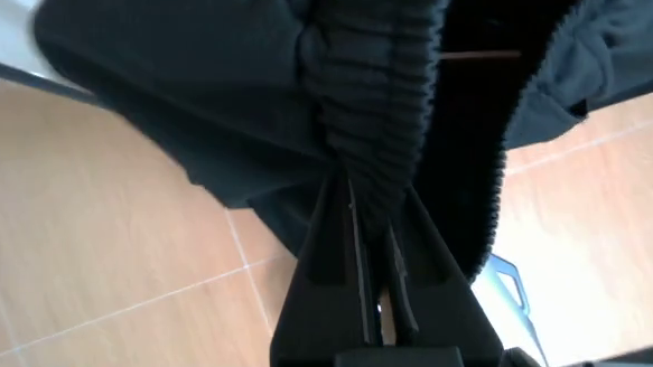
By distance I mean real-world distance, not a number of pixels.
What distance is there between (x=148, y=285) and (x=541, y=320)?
134.2 centimetres

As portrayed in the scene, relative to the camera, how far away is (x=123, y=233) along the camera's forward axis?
1239 mm

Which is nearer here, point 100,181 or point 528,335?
point 528,335

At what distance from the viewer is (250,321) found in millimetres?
1236

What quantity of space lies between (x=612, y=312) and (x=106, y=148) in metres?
1.808

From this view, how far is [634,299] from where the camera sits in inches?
46.75

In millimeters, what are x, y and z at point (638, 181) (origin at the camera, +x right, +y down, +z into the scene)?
(1063, -6, 1191)

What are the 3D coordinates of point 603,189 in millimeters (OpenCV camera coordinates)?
(943, 21, 1199)

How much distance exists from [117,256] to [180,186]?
0.326 metres

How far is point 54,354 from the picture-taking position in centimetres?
124.8

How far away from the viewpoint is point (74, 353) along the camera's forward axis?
124.4 centimetres

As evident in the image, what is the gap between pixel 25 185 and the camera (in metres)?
1.252

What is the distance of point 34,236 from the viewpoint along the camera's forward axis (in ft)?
4.096

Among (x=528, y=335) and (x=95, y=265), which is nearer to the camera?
(x=528, y=335)

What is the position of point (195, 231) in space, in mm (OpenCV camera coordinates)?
(-441, 160, 1235)

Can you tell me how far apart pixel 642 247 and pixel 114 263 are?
1.795 meters

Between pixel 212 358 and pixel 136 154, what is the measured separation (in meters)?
0.741

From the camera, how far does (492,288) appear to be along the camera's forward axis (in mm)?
925

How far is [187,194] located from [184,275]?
0.914ft

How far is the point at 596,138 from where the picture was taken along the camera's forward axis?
3.934 feet
